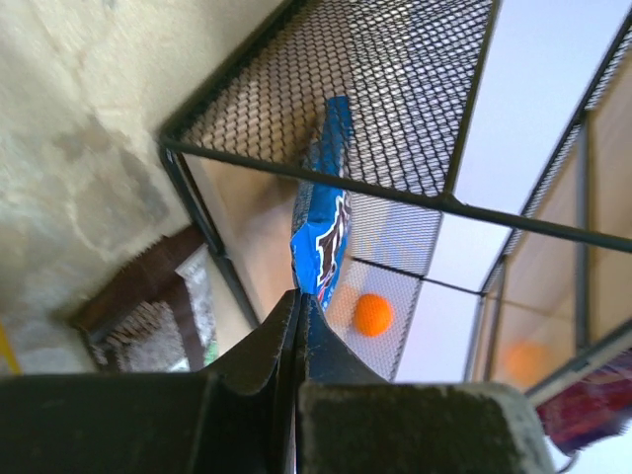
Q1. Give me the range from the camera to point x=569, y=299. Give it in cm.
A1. About 17.2 centimeters

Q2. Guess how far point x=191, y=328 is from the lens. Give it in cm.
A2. About 15.7 centimeters

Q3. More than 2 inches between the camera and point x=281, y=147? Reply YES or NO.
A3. YES

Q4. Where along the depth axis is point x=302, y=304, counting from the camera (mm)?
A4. About 128 millimeters

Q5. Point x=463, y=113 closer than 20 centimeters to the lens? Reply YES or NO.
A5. YES

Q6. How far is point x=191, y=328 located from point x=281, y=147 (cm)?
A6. About 8.4 centimeters

